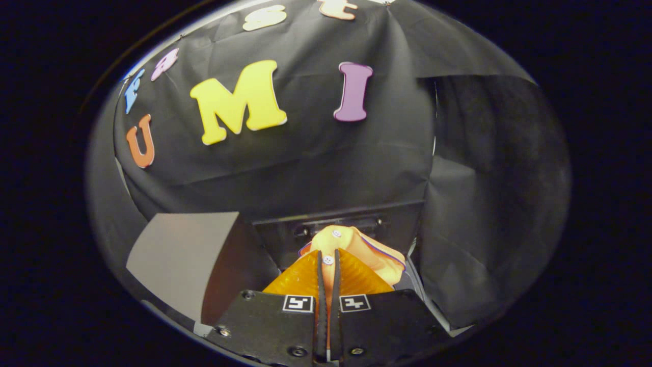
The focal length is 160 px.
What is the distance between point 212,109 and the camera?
16.78 inches

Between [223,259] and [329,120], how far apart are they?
0.590 metres

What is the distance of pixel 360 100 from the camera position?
0.530 metres

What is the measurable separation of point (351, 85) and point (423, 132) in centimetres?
35.4

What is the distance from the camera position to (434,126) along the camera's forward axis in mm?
535

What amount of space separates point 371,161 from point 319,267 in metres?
0.636

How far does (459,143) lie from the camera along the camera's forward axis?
461mm

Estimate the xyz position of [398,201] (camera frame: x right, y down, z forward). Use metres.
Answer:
(0.324, 0.088, 0.740)

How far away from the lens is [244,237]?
323 millimetres

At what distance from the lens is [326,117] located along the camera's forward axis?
560 millimetres

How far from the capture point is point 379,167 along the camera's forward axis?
69.4cm

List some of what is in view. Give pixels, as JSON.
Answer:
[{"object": "orange-yellow garment", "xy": [364, 253]}, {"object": "pale grey panel", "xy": [178, 257]}, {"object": "washing machine", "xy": [392, 216]}]

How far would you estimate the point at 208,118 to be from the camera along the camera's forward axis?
443mm

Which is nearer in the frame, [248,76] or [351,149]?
[248,76]

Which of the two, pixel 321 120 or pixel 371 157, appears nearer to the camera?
pixel 321 120

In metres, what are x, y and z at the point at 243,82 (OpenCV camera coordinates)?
(-0.311, -0.422, 0.401)

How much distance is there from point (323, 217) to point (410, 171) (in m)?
0.518

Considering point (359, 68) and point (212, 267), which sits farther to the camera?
point (359, 68)
